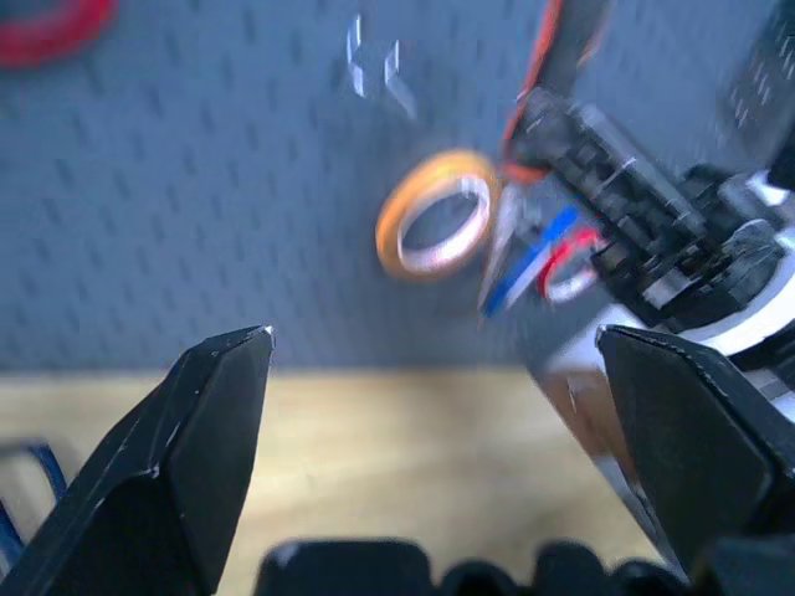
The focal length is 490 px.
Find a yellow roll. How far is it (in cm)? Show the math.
Position in the image: (384, 243)
Endpoints: (387, 272), (490, 161)
Size in pixels = √((490 − 387)² + (272 − 161)²) = 151 px
True size ≈ 11.6 cm
Depth = focal length × true size ÷ size in pixels = 490 × 11.6 ÷ 151 = 37.6 cm
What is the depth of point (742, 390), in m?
0.07
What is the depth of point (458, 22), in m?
0.27
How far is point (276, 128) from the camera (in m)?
0.27
